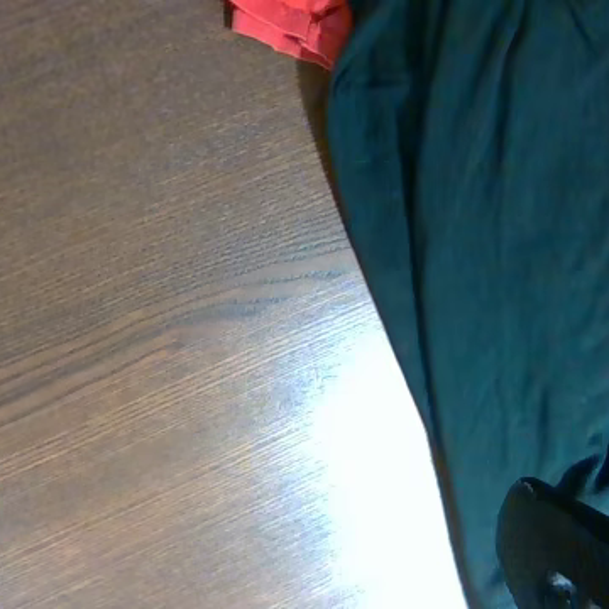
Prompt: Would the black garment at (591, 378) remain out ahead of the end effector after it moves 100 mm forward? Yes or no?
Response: Yes.

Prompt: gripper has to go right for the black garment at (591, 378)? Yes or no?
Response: Yes.

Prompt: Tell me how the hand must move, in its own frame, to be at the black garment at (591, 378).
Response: 214 mm to the right, 111 mm down and 217 mm forward.

